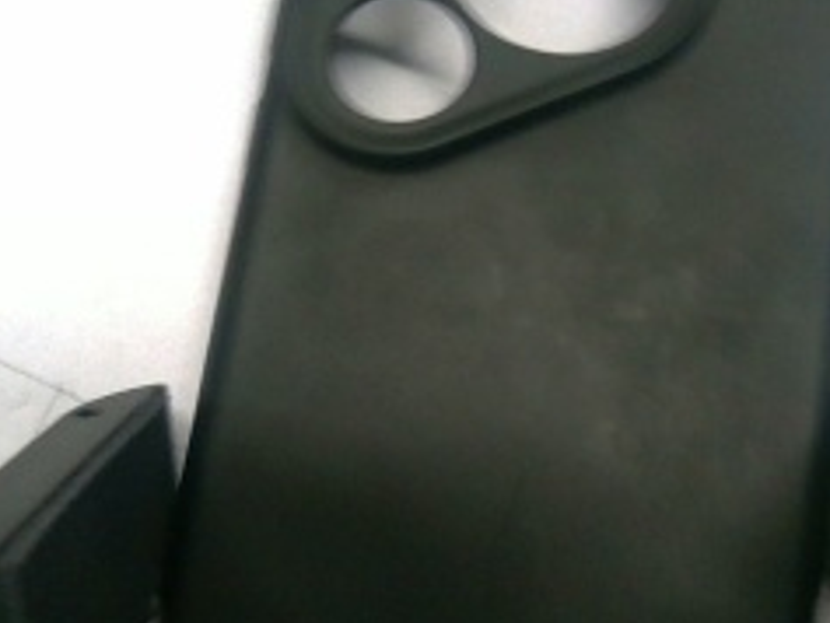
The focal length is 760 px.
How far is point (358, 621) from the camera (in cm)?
8.4
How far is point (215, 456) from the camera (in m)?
0.09
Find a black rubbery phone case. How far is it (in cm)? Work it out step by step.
Position in the image: (492, 568)
Opposite edges: (210, 366), (824, 420)
Size in pixels = sqrt((824 - 210)**2 + (420 - 366)**2) = 616 px
True size ~ 7.1 cm
Distance = focal length * true size / size in pixels = 760 * 7.1 / 616 = 8.8 cm
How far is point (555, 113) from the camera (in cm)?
9.1
